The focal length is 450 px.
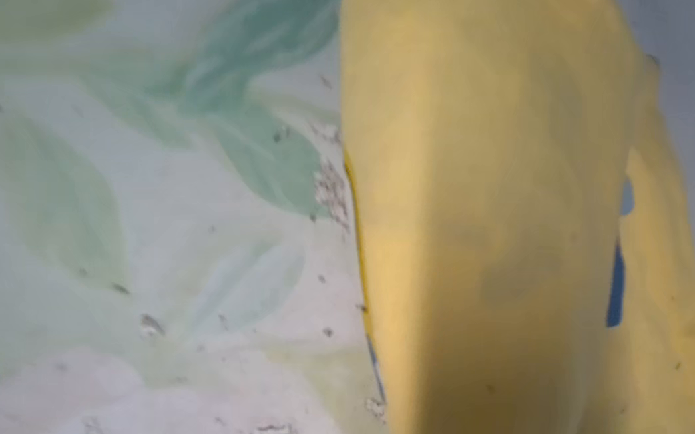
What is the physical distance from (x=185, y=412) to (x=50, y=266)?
4.7 centimetres

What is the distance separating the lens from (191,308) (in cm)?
13.5

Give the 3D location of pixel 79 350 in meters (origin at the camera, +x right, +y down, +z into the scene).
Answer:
(-0.065, 0.033, 0.130)

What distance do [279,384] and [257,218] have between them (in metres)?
0.04

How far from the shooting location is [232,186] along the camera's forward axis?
0.14 m

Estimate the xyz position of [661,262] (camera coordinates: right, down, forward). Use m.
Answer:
(0.123, 0.015, 0.154)

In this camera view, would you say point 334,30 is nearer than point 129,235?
No

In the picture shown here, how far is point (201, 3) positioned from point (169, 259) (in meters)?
0.07

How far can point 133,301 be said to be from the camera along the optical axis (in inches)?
5.28

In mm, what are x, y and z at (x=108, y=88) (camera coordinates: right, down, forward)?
(-60, -30, 146)

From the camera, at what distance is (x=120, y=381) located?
12.9 centimetres

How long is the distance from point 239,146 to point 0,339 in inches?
2.85

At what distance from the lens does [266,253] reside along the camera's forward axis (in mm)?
141

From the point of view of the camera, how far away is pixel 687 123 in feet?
0.57

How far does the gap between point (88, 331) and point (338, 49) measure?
10.3 centimetres

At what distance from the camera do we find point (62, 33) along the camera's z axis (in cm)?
14.8

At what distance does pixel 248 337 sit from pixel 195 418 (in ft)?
0.08

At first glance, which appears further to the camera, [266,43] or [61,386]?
[266,43]

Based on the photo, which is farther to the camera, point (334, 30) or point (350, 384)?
point (334, 30)

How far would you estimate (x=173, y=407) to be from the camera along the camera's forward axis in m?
0.13

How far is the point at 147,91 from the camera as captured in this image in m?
0.15
